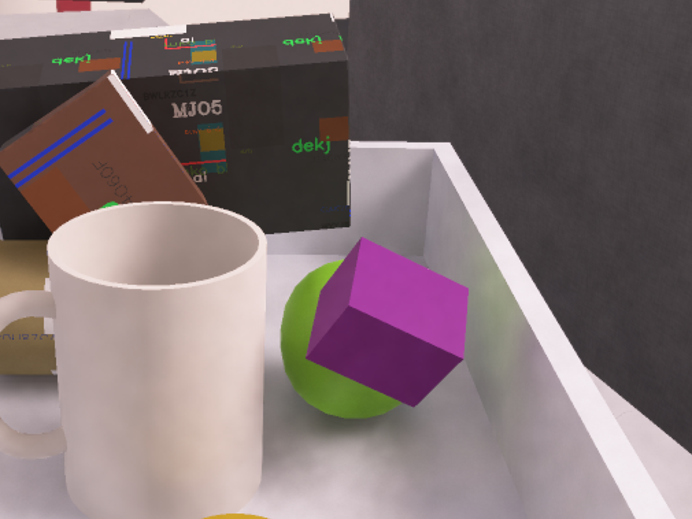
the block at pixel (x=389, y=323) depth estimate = 15 in
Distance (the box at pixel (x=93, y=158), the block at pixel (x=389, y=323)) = 6 in
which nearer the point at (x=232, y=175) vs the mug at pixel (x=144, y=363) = The mug at pixel (x=144, y=363)
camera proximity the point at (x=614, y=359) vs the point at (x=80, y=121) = The point at (x=80, y=121)
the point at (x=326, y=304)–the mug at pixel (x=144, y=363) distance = 3 in
